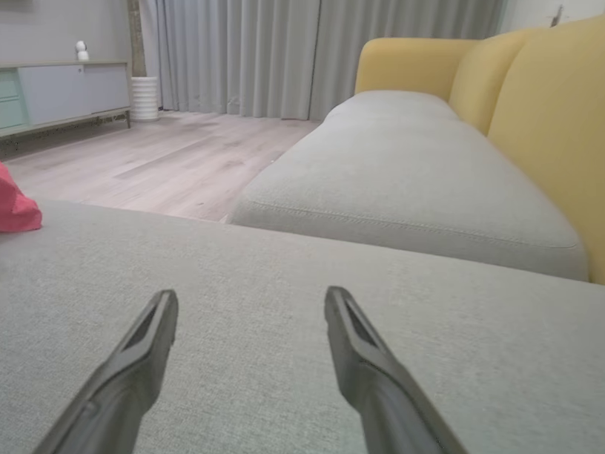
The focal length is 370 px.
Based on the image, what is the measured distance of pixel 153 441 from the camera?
16.0 centimetres

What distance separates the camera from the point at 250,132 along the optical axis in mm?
3110

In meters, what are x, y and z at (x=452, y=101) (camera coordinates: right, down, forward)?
(0.851, -0.715, 2.349)

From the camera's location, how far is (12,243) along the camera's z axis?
1.081 ft

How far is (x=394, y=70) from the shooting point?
2.70 meters

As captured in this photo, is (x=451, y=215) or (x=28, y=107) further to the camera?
(x=28, y=107)

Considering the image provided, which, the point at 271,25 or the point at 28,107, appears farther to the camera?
the point at 271,25

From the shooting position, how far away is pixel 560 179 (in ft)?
2.63

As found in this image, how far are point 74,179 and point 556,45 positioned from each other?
1.89 m

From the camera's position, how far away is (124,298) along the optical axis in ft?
0.85

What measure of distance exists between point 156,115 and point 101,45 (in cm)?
69.6

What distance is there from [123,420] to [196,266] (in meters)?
0.26

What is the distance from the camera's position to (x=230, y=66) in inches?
148.92

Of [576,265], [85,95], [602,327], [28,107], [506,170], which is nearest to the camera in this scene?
[602,327]

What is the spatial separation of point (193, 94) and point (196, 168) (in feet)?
7.55

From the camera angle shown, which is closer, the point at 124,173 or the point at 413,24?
the point at 124,173

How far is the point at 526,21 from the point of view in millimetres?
2467

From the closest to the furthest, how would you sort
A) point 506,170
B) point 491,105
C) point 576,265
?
point 576,265, point 506,170, point 491,105

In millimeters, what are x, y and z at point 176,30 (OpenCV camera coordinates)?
(-1272, -1967, 3744)

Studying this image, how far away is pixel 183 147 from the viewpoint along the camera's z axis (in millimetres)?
2474

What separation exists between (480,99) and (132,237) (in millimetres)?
1592

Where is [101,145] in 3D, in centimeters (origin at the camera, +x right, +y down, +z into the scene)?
(-138.5, -57.7, 243.6)

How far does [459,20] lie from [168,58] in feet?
8.84
